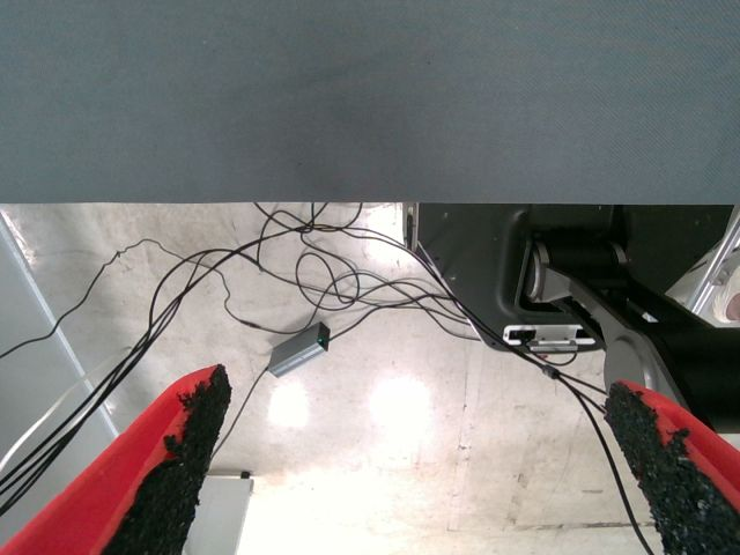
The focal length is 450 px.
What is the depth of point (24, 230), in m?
1.25
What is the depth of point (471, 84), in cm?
18.9
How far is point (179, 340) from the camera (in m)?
1.49
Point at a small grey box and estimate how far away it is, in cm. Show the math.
Pixel: (298, 349)
Endpoints: (266, 368), (329, 332)
Size in pixels = sqrt((329 - 266)^2 + (368 - 332)^2) = 73 px
Real size: about 22.8 cm
Depth = focal length * real size / size in pixels = 450 * 22.8 / 73 = 140.5 cm
